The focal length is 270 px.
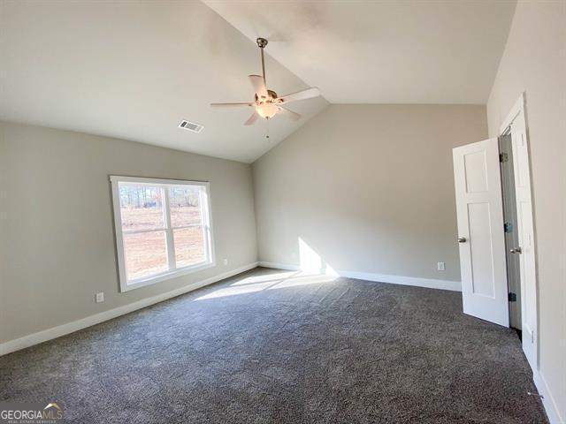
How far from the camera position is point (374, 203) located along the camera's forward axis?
4746 mm

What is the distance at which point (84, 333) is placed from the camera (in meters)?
3.36

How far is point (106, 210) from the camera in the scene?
12.5ft

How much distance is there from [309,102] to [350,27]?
2.31m

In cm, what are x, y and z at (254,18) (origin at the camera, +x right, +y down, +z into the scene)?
(-27, -184, 256)

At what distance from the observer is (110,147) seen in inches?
152

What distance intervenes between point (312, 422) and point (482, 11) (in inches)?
123

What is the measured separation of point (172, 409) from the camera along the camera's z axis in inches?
78.4

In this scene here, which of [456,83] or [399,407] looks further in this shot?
[456,83]

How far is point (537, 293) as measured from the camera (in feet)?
6.22

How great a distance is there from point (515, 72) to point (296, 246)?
4402 mm

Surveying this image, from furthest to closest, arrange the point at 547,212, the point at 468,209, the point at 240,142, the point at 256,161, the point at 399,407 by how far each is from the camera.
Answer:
the point at 256,161 > the point at 240,142 > the point at 468,209 > the point at 399,407 > the point at 547,212

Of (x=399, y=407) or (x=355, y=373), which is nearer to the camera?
(x=399, y=407)

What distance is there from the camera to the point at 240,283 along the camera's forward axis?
5211 millimetres

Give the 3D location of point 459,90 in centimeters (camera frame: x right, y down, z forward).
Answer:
(220, -151, 335)

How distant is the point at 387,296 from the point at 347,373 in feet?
6.68

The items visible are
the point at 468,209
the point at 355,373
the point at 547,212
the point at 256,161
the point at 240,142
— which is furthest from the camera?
the point at 256,161

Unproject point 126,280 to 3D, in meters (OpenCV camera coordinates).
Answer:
(-2.33, 1.02, 4.01)

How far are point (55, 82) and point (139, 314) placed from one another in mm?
3046

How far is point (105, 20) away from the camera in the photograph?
2.23 metres

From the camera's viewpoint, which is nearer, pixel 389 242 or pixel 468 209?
pixel 468 209

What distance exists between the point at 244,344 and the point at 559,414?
7.96ft

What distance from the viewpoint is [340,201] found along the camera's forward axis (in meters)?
5.12
